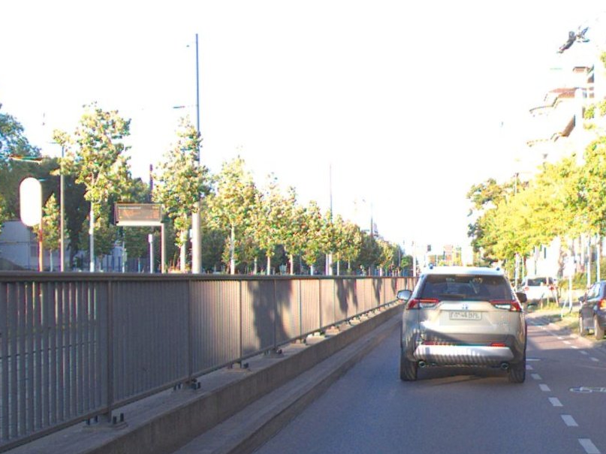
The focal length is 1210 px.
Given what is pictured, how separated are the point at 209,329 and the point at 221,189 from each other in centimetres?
4063

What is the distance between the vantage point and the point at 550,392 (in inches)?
634

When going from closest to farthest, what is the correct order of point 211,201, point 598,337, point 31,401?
point 31,401
point 598,337
point 211,201

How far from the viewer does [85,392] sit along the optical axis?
7842 mm

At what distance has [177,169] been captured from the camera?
41.6 metres

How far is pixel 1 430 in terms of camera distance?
6.51 metres

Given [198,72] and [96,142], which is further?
[198,72]

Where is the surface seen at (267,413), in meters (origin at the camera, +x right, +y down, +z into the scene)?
(-0.35, 1.76, 12.11)

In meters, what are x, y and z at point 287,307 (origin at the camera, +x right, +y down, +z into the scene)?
(-0.21, 1.05, 16.71)

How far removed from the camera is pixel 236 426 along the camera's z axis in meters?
11.1

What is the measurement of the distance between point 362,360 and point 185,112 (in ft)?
71.4

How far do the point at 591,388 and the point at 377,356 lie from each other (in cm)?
660

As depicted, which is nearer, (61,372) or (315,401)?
(61,372)

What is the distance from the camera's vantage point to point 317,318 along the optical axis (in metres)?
20.1

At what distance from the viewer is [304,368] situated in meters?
16.9

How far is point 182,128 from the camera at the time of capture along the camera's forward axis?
42.2 m

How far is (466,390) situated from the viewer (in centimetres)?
1640

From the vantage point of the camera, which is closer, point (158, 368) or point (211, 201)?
point (158, 368)

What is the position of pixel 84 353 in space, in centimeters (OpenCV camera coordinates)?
(-135, 76, 784)

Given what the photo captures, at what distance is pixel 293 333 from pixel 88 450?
9.88m

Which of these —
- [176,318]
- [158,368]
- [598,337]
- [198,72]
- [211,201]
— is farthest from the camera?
[211,201]

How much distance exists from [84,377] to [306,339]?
12.2 metres

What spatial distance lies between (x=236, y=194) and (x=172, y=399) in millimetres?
41476
